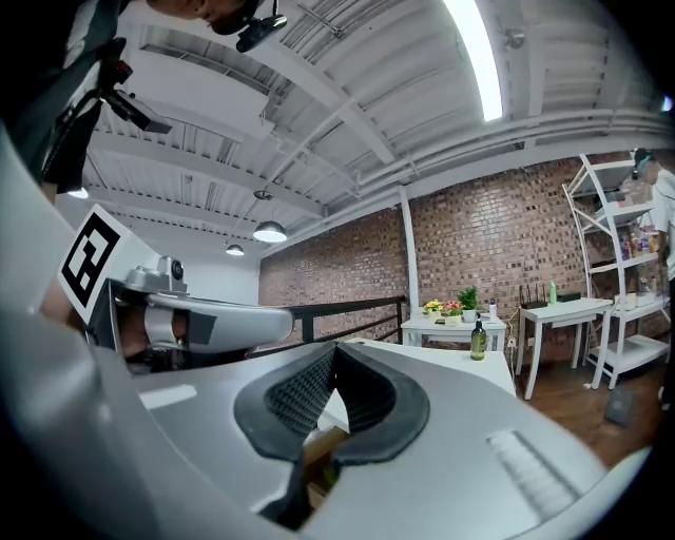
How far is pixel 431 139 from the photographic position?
59.02 inches

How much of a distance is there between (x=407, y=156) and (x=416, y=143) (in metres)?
0.299

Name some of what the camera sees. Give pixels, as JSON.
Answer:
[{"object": "green bottle", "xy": [479, 341]}]

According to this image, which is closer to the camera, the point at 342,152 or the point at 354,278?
the point at 342,152

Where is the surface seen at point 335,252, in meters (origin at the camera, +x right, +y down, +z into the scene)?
(-0.058, -0.337, 3.113)

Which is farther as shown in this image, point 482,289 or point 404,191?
point 404,191

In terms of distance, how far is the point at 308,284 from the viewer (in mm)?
3571

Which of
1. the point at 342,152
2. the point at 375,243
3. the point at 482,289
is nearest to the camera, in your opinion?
the point at 482,289

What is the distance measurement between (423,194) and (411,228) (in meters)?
0.562

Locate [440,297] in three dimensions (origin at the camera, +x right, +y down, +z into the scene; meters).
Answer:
(1.263, 0.352, 1.774)

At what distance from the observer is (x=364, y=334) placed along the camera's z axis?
241.6 cm

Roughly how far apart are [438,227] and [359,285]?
1.502 m

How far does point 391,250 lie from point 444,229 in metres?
0.813

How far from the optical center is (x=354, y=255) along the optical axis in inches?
110.12

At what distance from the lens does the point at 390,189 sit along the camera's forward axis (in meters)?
2.227

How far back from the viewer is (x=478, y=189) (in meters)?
1.479

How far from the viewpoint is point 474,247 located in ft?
5.020

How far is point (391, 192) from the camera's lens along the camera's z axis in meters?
2.214
